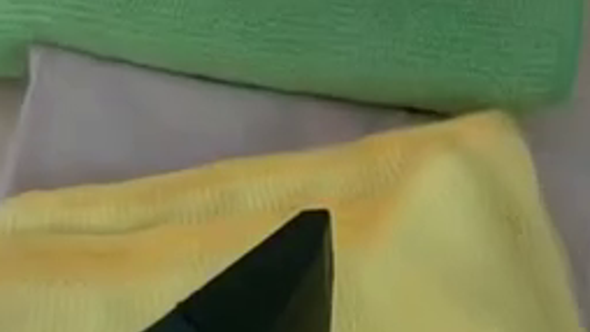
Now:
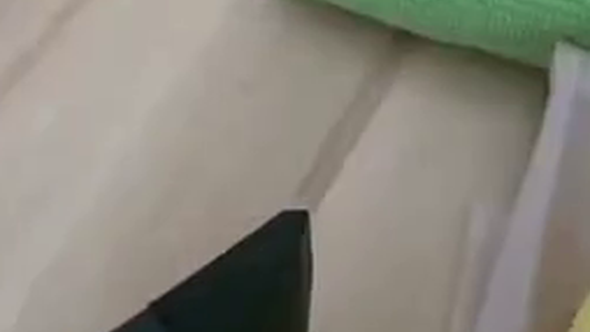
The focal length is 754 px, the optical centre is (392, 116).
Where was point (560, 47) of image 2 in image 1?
[48, 61]
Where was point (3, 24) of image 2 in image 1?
out of view
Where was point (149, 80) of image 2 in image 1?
out of view
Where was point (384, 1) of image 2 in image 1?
out of view
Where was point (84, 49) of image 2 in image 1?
out of view
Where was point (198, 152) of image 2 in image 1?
out of view
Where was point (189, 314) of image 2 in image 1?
on the gripper
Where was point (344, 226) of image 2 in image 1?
out of view
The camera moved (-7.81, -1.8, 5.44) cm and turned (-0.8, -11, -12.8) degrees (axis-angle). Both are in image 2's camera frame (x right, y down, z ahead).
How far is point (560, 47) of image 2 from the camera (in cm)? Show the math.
In image 1: (48, 61)
Lens distortion: small
Corrected for the turn = (48, 61) rotated by (0.8, 11, 12.8) degrees = (229, -1)
Parallax in x = 229 − 560 = -331 px
Pixels from centre = 229 − 392 = -163 px
Depth = (focal length × move right − pixels from centre × move ahead) ÷ parallax = (754 × (-7.81) − (-163) × 5.44) ÷ (-331) = (-5888.74 − (-886.72)) ÷ (-331) = -5002.02 ÷ (-331) = 15.1 cm
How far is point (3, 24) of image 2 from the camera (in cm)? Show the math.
In image 1: out of view, so can't triangulate
Estimated depth ≈ 17.0 cm
